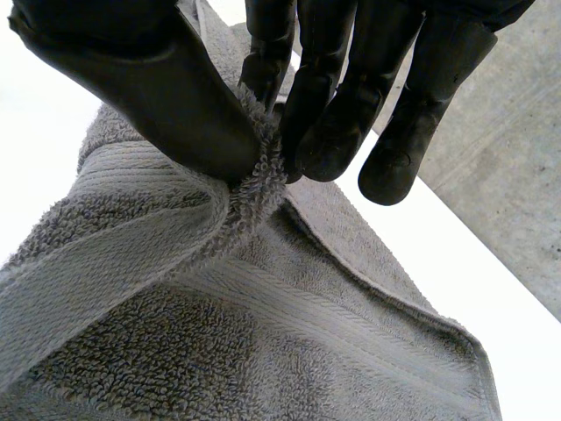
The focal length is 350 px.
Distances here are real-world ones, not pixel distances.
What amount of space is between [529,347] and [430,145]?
1.291ft

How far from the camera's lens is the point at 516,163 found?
59.1 centimetres

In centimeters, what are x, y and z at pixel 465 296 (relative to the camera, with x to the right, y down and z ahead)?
(24.7, 11.8, 45.2)

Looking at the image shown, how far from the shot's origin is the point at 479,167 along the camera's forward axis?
0.63m

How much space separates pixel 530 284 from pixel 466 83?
37.6 cm

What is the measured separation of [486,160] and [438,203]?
115 millimetres

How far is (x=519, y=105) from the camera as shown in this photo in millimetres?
590

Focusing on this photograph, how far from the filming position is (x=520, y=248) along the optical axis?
1.926 feet

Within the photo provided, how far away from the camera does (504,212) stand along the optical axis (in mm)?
602

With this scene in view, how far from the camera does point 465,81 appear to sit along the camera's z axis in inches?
25.38

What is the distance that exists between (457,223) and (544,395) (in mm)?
289

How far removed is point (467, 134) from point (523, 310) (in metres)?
0.32

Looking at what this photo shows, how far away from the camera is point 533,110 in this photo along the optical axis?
22.70 inches

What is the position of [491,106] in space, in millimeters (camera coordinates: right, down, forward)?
(386, -182, 617)

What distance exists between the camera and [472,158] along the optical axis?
63.8cm

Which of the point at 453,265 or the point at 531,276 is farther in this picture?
the point at 531,276

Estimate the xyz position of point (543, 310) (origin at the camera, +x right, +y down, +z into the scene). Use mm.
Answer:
(422, 164, 544)

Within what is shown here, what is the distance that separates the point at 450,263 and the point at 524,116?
0.31 metres

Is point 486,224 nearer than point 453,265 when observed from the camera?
No

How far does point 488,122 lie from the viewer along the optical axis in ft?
2.03
